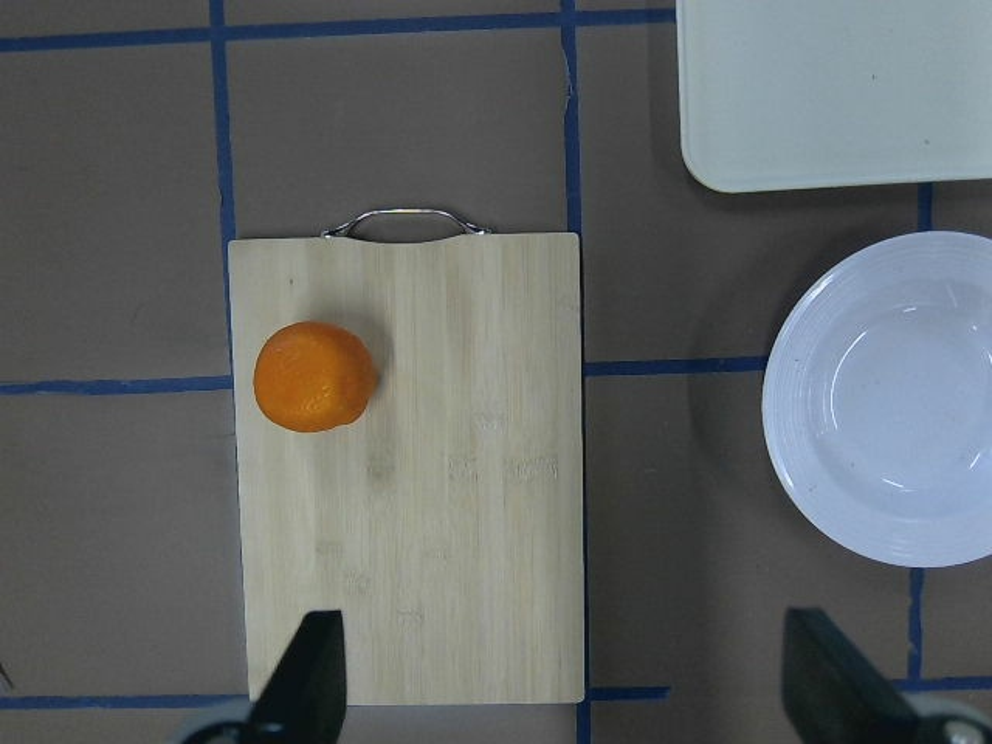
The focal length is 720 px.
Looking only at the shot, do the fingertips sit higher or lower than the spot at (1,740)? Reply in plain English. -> In the shot, the fingertips appear higher than the spot at (1,740).
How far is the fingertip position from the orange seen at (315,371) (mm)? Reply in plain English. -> From the end effector fingertips to the orange seen at (315,371) it is 313mm.
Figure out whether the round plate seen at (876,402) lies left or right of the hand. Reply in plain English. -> With respect to the fingers, the round plate seen at (876,402) is located on the right.
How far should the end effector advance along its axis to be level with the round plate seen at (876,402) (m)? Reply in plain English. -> The forward offset of the round plate seen at (876,402) from the gripper's fingertips along the gripper's pointing direction is 0.344m.
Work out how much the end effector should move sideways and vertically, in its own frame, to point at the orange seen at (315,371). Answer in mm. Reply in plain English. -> The sideways and vertical offset from the gripper's axis to the orange seen at (315,371) is 126mm left and 30mm up.
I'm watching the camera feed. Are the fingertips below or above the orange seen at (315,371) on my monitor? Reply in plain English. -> In the frame, the fingertips are below the orange seen at (315,371).
